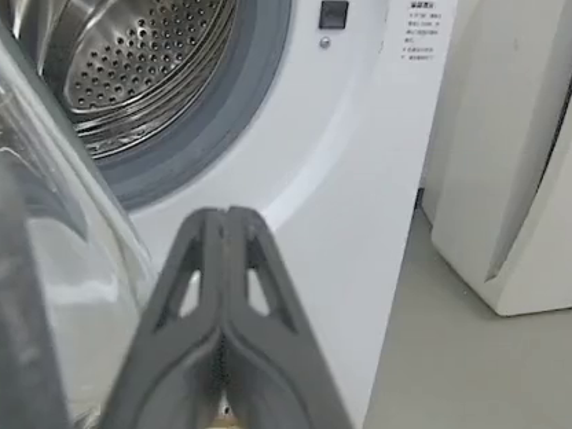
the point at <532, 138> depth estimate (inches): 35.1
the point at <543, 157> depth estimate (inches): 35.6
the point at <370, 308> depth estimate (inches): 26.0
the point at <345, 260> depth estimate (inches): 24.4
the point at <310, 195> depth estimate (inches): 22.4
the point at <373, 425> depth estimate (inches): 31.6
